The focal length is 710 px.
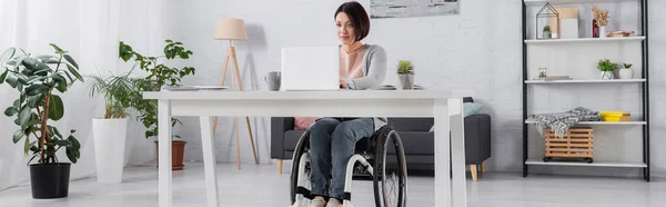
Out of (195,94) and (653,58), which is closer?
(195,94)

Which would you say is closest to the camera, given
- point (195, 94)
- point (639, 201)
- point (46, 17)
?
point (195, 94)

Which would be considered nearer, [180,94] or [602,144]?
[180,94]

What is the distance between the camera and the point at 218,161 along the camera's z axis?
6.48m

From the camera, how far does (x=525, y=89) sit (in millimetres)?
5414

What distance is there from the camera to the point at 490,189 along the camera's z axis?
15.0ft

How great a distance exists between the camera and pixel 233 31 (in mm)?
5984

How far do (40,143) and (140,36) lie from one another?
2.11 meters

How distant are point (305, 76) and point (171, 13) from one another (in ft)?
14.6

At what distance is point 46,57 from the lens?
414cm

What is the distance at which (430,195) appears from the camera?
4324 millimetres

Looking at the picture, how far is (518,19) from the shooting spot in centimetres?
559

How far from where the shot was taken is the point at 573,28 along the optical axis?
533 cm

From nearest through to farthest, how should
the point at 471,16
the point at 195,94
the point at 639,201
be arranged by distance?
the point at 195,94 → the point at 639,201 → the point at 471,16

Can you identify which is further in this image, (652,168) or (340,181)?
(652,168)

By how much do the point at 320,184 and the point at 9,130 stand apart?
2.58 m

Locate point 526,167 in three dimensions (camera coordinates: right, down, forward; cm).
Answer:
(147, 48, 539)

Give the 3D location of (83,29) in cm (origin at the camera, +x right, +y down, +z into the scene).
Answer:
(-181, -53, 516)

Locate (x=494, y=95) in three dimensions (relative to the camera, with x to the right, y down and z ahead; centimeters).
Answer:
(128, -7, 566)

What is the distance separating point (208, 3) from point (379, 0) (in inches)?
64.2

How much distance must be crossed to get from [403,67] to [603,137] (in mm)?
3461

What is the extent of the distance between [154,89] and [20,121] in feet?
4.83

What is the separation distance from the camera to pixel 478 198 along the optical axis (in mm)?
4148
